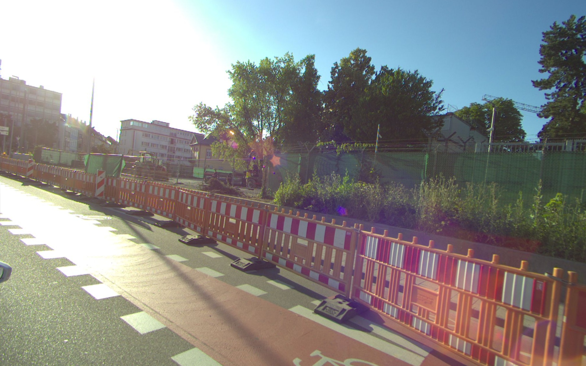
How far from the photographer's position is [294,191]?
10.2 meters

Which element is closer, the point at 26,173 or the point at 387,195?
the point at 387,195

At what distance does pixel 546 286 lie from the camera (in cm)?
534

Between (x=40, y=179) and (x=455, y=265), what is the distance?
22.1 metres

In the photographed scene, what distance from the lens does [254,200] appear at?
42.7 feet

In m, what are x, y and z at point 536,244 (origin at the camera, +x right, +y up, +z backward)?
(4.60, -0.98, -5.73)

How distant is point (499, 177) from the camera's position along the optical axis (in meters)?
8.04

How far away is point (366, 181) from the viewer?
10.6 metres

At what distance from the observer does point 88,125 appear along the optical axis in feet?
69.4

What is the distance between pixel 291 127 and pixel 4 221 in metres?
34.7

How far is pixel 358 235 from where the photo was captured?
8.14m

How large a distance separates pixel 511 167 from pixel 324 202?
5.01 m

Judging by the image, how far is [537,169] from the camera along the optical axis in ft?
24.7

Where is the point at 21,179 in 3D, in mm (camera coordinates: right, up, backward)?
(-17340, 722, -19125)

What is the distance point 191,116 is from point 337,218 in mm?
39356

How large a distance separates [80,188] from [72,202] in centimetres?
256

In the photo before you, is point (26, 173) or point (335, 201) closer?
point (335, 201)

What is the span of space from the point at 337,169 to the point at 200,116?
35.0 meters

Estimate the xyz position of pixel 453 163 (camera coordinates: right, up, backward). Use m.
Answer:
(4.64, 0.79, -8.78)

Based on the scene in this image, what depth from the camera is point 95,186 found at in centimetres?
1215

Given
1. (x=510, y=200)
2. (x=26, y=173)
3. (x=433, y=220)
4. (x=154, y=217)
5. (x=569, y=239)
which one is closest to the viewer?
(x=569, y=239)

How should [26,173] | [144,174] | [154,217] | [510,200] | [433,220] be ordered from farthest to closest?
1. [144,174]
2. [26,173]
3. [154,217]
4. [510,200]
5. [433,220]

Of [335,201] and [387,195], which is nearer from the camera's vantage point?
[387,195]
